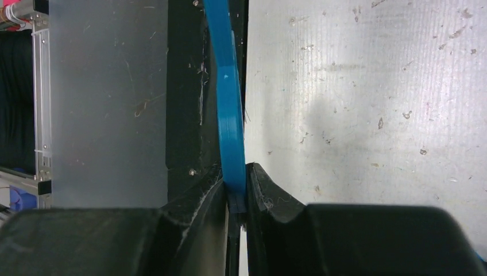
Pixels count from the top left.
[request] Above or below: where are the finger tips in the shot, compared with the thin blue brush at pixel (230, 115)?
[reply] below
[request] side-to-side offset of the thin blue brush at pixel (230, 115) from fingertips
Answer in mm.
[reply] left: 2
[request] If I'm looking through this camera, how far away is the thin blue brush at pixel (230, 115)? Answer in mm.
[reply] 107
